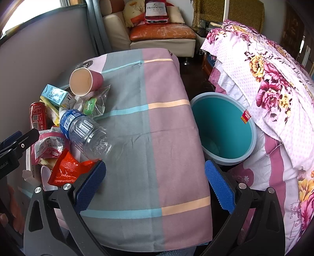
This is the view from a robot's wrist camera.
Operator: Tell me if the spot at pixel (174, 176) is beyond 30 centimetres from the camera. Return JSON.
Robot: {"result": false}
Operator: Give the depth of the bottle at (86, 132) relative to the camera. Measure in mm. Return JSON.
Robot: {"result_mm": 172}
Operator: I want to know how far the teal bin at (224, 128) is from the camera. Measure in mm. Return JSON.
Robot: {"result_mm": 428}
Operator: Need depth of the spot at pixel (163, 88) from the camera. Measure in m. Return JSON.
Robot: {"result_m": 0.293}
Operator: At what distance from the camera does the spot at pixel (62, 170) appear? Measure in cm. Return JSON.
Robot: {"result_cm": 16.1}
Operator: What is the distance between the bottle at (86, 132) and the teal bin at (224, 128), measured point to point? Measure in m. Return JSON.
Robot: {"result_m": 0.464}
